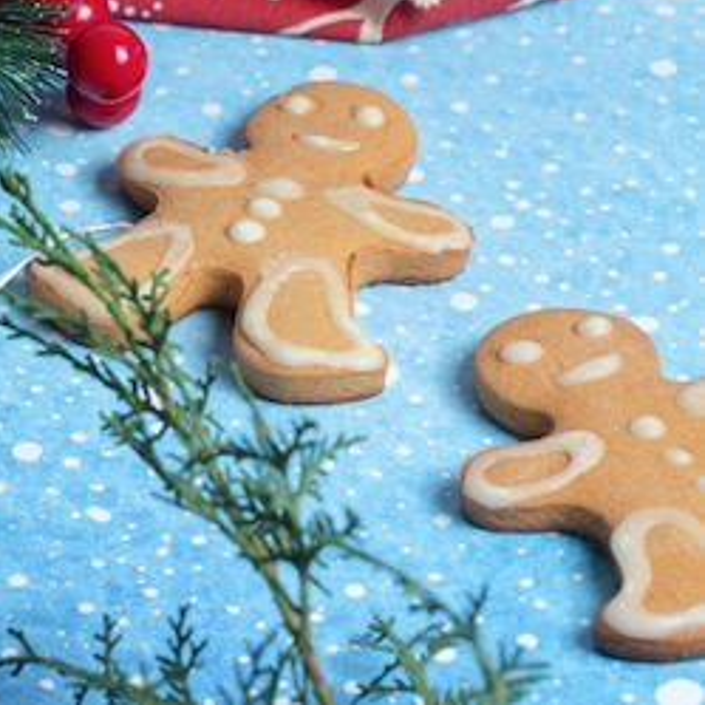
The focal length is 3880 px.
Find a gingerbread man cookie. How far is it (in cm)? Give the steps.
Location: (278, 236)
Edge pixels: (29, 287), (448, 213)
Apparent size = √((448 − 29)² + (287 − 213)²) = 425 px
Actual size ≈ 8.0 cm
Distance from the camera = focal length × actual size ÷ apparent size = 3880 × 8.0 ÷ 425 = 73.0 cm
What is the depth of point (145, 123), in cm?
77.4
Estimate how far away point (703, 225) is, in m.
0.746
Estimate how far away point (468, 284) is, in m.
0.729
